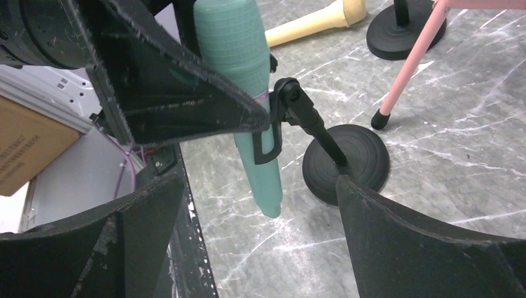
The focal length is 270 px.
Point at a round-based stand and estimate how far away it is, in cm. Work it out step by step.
Location: (360, 143)
Opposite edges: (303, 176), (386, 148)
Span in pixels = √((386 - 303)² + (176 - 148)²) = 88 px
True span ≈ 11.4 cm
Depth = focal length · true span / span in pixels = 270 · 11.4 / 88 = 35.0 cm
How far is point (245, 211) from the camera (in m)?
0.414
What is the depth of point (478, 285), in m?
0.052
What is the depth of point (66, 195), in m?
0.706
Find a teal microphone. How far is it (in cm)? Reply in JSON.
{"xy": [229, 23], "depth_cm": 14.7}
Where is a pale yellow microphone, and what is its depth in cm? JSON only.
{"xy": [344, 12], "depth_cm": 44.2}
